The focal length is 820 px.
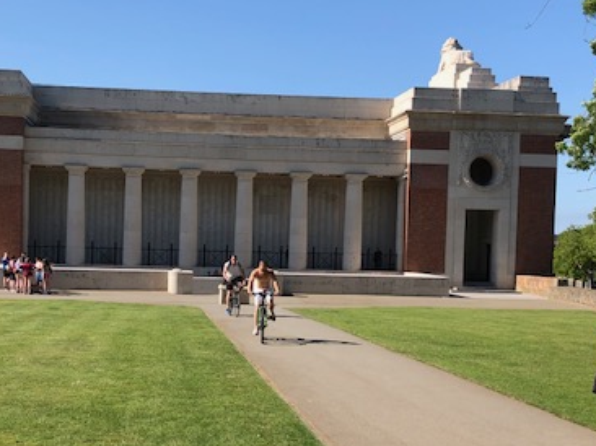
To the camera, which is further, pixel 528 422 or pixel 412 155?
pixel 412 155

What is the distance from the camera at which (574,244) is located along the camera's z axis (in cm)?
7774

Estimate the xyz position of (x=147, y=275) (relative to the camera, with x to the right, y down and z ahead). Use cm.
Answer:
(-620, 217, 3332)

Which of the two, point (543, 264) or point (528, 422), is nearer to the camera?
point (528, 422)

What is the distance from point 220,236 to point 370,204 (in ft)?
27.4

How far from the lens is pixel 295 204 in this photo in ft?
136

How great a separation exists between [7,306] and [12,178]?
17.5m

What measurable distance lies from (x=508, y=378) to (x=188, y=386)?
5.25 metres

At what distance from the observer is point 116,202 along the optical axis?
43287mm

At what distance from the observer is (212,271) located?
128ft

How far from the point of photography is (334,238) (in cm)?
4507

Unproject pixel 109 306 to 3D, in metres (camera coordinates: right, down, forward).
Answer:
(-5.59, 2.48, 23.92)

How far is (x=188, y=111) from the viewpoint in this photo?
144 feet

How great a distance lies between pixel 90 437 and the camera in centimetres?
775

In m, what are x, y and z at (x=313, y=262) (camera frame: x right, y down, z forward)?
(0.83, 2.19, 44.90)

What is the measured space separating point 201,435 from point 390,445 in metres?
1.95

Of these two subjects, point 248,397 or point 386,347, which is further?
point 386,347

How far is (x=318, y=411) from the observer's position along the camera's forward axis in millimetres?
9921

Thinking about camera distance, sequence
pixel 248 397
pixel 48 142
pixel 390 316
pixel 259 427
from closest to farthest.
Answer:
pixel 259 427, pixel 248 397, pixel 390 316, pixel 48 142

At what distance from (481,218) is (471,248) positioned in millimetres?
1717

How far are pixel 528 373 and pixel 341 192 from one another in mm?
31685

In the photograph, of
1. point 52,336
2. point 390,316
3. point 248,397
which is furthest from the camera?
point 390,316

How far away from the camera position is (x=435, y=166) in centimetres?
4171
